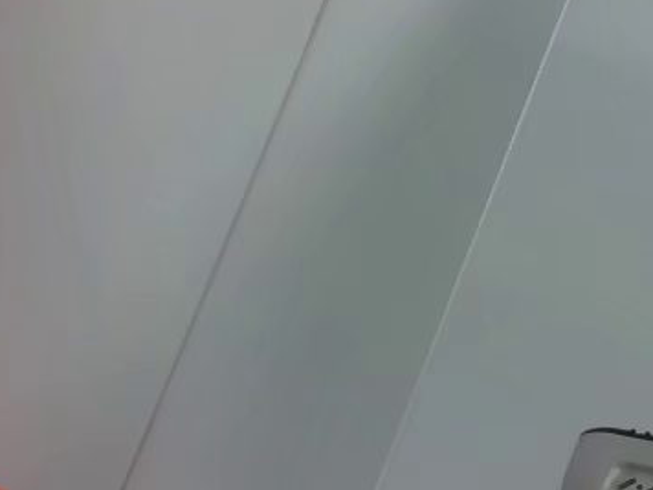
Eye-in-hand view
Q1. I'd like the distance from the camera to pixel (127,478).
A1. Around 67.9 cm.

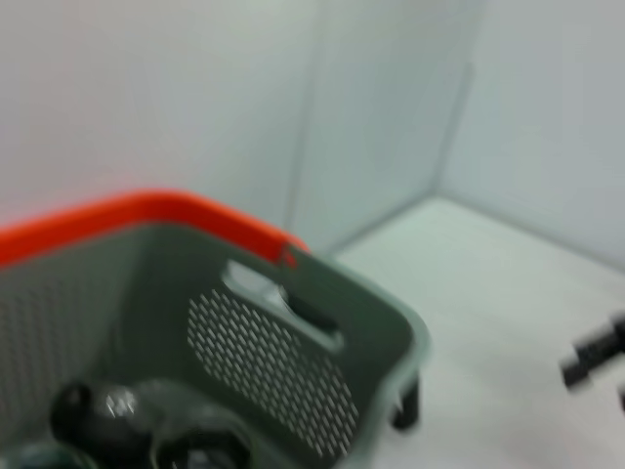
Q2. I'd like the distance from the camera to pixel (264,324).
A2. Around 45.5 cm.

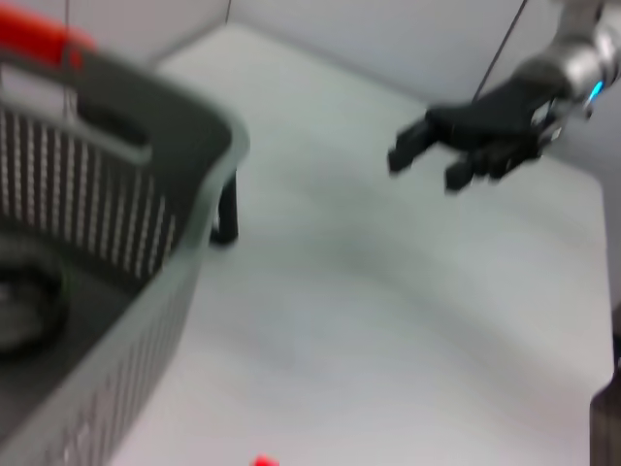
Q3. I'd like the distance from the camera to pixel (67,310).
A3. Around 41.5 cm.

